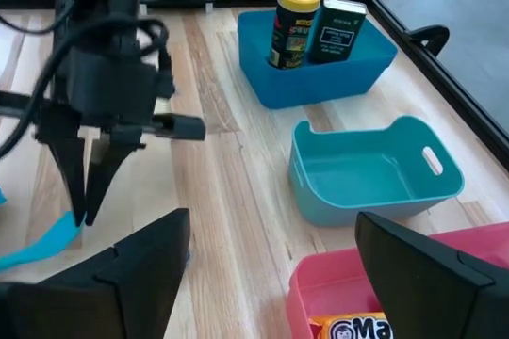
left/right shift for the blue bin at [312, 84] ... right: 7 cm
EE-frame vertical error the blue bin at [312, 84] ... up: 2 cm
